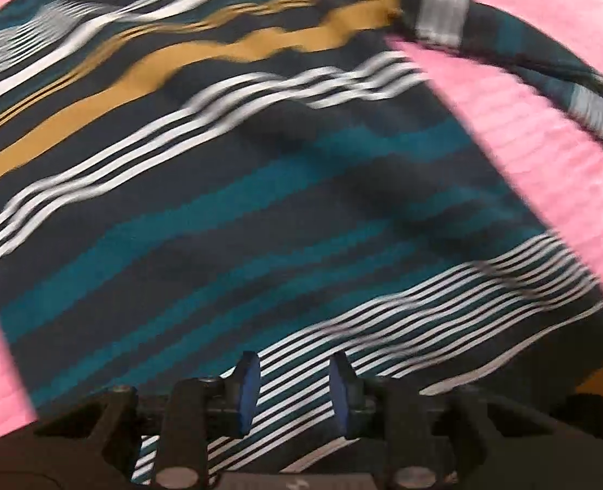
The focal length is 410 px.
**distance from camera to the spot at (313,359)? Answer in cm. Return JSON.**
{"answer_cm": 23.6}

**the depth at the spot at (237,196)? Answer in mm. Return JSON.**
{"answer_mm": 265}

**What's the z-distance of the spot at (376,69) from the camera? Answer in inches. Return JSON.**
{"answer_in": 11.8}

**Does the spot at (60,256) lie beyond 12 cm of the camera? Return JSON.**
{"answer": true}

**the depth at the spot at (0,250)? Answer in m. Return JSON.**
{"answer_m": 0.248}

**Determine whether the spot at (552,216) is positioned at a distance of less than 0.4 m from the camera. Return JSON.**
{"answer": true}

